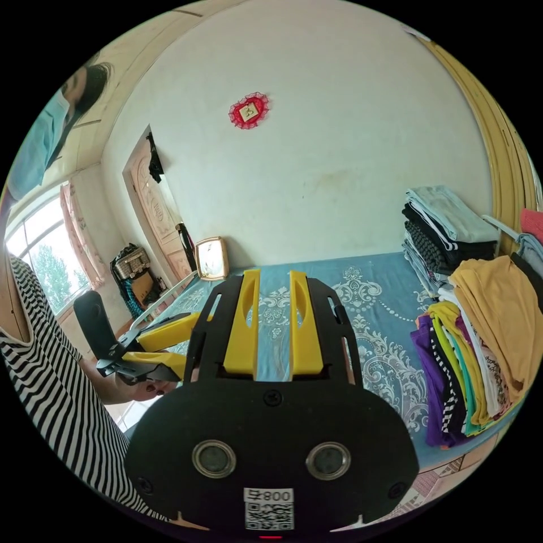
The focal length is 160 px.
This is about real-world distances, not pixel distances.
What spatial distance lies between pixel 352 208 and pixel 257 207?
0.755 m

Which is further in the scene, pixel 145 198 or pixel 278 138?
pixel 145 198

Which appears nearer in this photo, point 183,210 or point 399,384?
point 399,384

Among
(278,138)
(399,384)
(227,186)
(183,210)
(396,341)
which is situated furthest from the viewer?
(183,210)

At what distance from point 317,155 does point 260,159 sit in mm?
436

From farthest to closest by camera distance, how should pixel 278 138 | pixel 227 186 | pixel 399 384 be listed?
pixel 227 186, pixel 278 138, pixel 399 384

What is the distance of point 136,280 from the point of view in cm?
250.6

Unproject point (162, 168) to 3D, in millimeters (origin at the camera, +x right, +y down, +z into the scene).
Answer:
(-1364, -1305, 1386)

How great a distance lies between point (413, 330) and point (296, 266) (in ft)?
3.165

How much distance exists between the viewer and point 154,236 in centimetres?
242.7

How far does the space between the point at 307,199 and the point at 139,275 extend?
337.4 centimetres

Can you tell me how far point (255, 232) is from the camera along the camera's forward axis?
142.0 centimetres

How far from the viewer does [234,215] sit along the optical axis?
140.4 centimetres

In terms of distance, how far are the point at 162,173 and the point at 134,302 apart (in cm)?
263.6

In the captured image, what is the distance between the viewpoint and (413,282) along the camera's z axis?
27.26 inches

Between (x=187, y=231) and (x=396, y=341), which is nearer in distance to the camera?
(x=396, y=341)

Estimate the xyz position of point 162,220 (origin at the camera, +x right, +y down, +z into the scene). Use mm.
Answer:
(-1753, -864, 2044)

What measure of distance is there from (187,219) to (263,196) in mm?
1064

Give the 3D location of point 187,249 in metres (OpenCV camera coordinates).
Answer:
(-1.148, -0.359, 1.916)

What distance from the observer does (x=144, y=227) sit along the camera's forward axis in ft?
7.490

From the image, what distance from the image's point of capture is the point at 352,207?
0.991 metres

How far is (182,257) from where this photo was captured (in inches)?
87.63

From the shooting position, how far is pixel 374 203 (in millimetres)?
907
